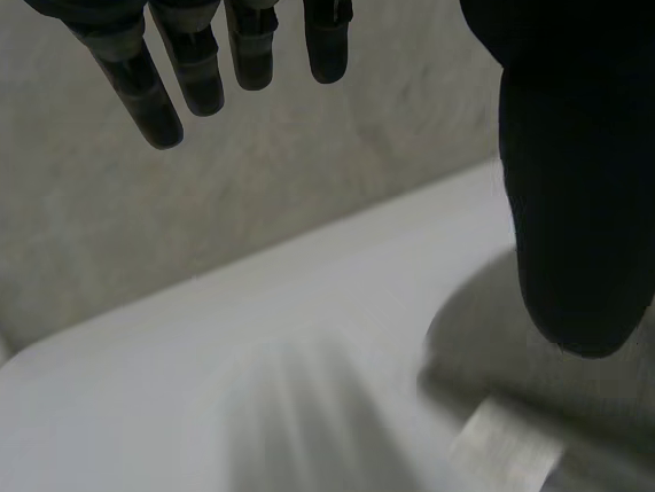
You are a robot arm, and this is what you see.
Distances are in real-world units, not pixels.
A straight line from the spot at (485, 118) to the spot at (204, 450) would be 64.2 cm long.
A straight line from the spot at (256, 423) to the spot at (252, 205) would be 41.6 cm long.
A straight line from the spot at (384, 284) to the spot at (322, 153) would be 29.7 cm long.
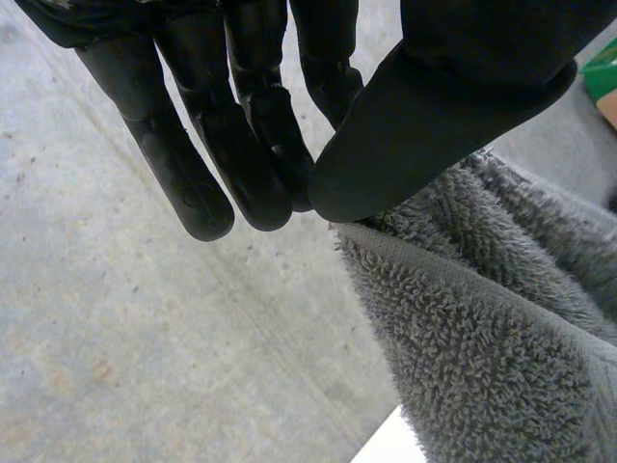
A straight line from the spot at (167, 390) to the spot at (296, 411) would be 23.2 cm long.
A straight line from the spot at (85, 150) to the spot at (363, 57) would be 71.3 cm long.
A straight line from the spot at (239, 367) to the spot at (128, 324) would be 20.8 cm long.
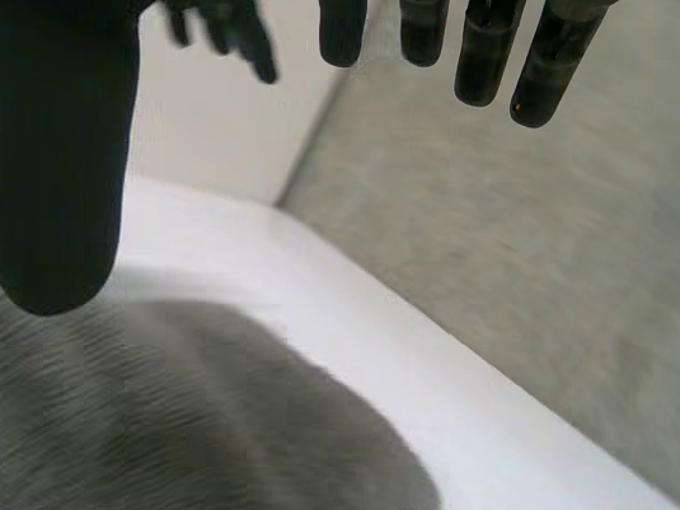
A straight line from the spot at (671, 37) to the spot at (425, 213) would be 36.3 cm long.
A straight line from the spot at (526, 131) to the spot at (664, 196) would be 18.3 cm long.
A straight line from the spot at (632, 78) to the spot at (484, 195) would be 22.0 cm long.
